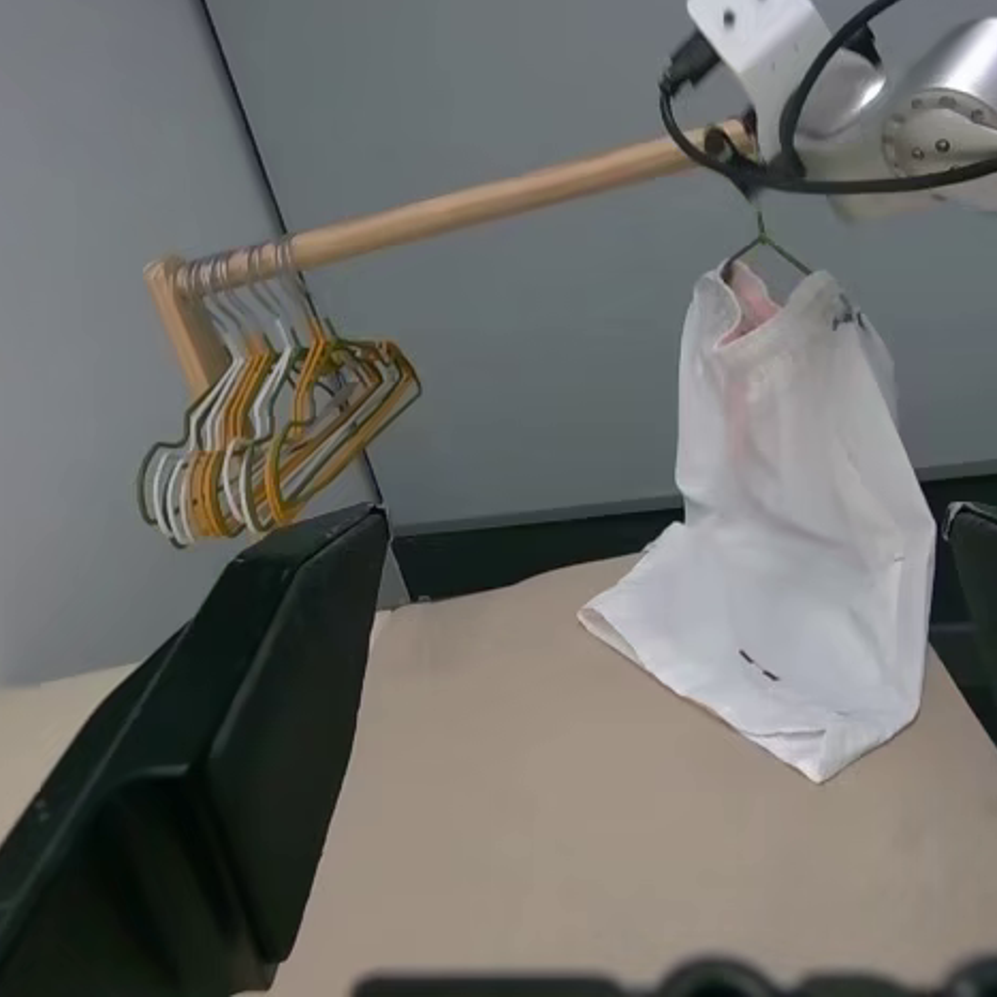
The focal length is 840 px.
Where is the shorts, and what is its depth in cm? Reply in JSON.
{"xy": [793, 528], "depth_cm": 61.1}
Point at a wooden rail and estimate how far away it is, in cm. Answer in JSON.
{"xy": [526, 188], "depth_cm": 62.6}
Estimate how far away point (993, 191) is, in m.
0.33
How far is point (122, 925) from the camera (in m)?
0.06
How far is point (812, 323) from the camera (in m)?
0.54
